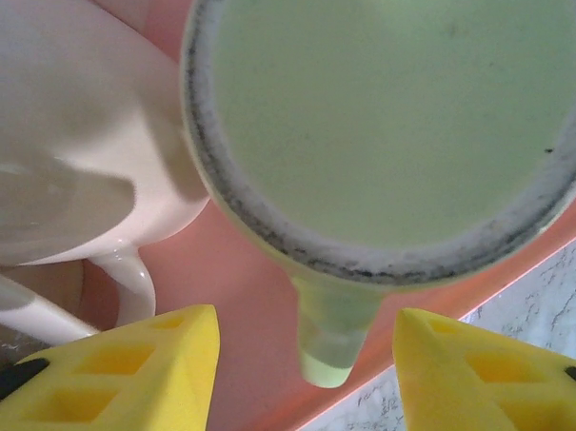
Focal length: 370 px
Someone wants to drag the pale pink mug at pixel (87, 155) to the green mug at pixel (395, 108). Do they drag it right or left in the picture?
right
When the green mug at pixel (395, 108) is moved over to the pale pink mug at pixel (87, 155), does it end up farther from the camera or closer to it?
farther
